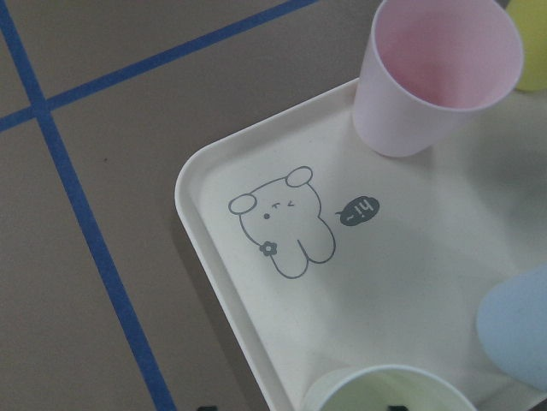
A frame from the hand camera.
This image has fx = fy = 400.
In camera coordinates, the spot at pixel (308, 236) has a depth of 251 millimetres.
From where the picture was taken, the spot at pixel (520, 16) is about 242 millimetres away.
The depth of the spot at pixel (531, 142) is 275 millimetres.
The distance between the lens and the spot at pixel (488, 324) is 221 millimetres.
